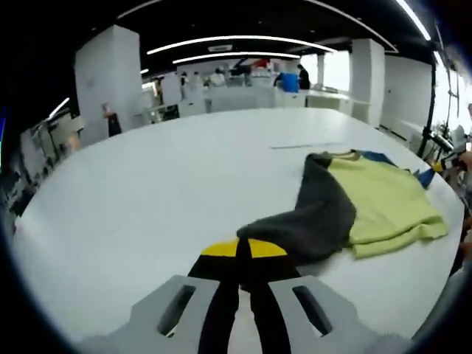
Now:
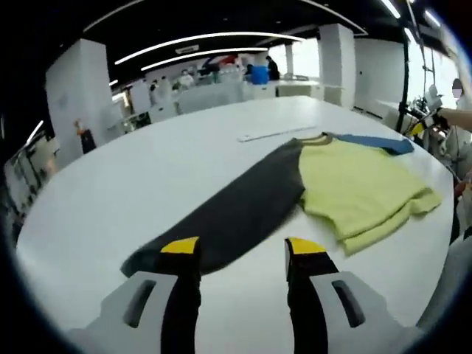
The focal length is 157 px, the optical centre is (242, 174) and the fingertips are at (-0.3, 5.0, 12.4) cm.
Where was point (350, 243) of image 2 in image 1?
[359, 249]
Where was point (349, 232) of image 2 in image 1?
[359, 239]
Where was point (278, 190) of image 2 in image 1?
[305, 198]
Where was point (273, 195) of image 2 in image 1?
[301, 203]
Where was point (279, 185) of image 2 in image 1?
[306, 194]
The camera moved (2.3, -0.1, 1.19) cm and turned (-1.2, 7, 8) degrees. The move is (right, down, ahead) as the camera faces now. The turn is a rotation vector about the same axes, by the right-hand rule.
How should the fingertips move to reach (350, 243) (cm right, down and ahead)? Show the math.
In image 1: (359, 249)
Lens distortion: too large to triangulate
Depth ~ 16.0 cm
Right of the camera ~ 14.6 cm
Down from the camera ~ 9.4 cm
From the fingertips = (right, down, depth) - fingertips = (14.6, 9.4, 16.0) - (-0.3, 5.0, 12.4) = (14.9, 4.4, 3.6) cm
Would the fingertips close on that exact spot? no
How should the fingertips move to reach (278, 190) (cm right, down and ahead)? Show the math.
In image 1: (305, 198)
Lens distortion: small
With the camera's turn undone = (305, 198) rotated by (1.2, -7, -8) degrees = (286, 186)
Parallax in x = 286 - 278 = 8 px, too small to triangulate
Depth ~ 26.0 cm
Right of the camera ~ 6.1 cm
Down from the camera ~ 2.8 cm
From the fingertips = (right, down, depth) - fingertips = (6.1, 2.8, 26.0) - (-0.3, 5.0, 12.4) = (6.4, -2.2, 13.6) cm
Would the fingertips close on that exact spot? no
